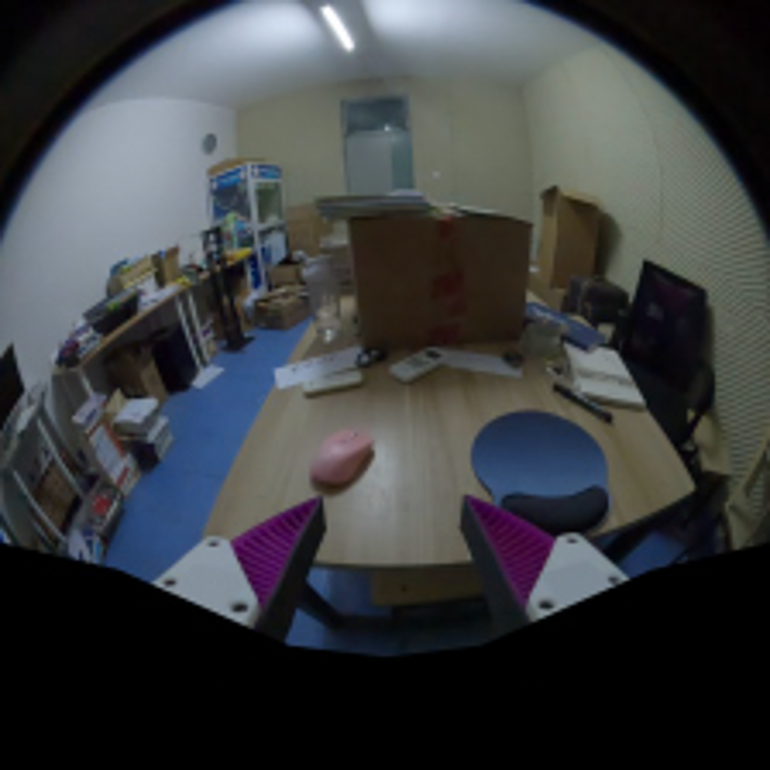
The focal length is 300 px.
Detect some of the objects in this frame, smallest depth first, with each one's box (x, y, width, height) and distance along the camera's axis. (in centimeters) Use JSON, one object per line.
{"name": "pink computer mouse", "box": [309, 430, 66, 55], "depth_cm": 39.9}
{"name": "blue mouse pad", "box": [471, 412, 137, 93], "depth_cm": 40.5}
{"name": "white notebook", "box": [564, 340, 82, 69], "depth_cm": 55.4}
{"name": "white remote control", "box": [302, 368, 62, 27], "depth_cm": 60.4}
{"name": "cardboard box", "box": [351, 213, 182, 134], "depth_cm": 61.8}
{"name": "white remote control", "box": [388, 347, 55, 35], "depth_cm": 62.3}
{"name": "white paper sheet", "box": [275, 347, 86, 41], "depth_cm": 65.1}
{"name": "white paper sheet", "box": [440, 347, 82, 31], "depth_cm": 66.1}
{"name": "clear plastic bottle", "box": [302, 254, 38, 90], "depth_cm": 71.2}
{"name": "cardboard box", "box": [536, 186, 66, 103], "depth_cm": 171.6}
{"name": "cardboard box", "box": [151, 248, 31, 41], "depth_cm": 184.1}
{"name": "cardboard box", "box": [254, 292, 55, 38], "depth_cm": 271.2}
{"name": "cardboard box", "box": [285, 203, 48, 55], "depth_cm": 300.0}
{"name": "cardboard box", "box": [268, 265, 34, 24], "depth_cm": 313.0}

